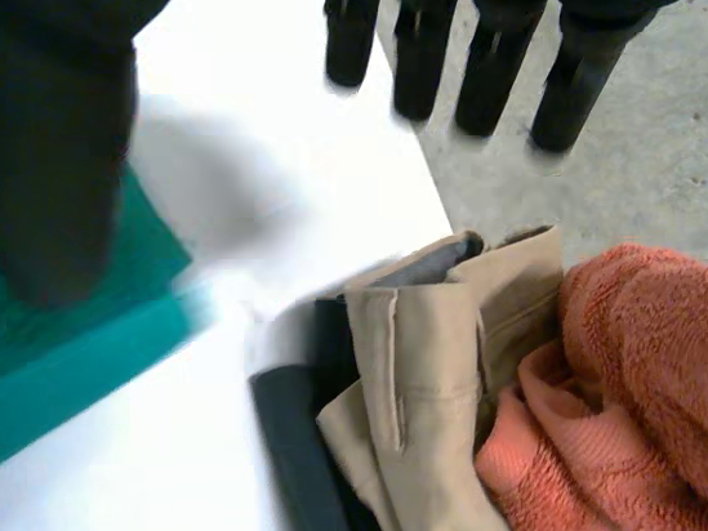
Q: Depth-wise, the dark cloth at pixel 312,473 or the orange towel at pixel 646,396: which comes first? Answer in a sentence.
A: Looking at the dark cloth at pixel 312,473 and the orange towel at pixel 646,396, what sits nearer the lens is the orange towel.
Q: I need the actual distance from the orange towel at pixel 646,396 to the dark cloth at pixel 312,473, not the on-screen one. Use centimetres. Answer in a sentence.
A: Measured point to point, the orange towel at pixel 646,396 and the dark cloth at pixel 312,473 are 12.2 cm apart.
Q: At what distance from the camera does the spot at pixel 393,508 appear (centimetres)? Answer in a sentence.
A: From the lens, the spot at pixel 393,508 is about 18.6 cm away.
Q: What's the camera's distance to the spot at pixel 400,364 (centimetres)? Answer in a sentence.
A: In camera coordinates, the spot at pixel 400,364 has a depth of 17.2 cm.
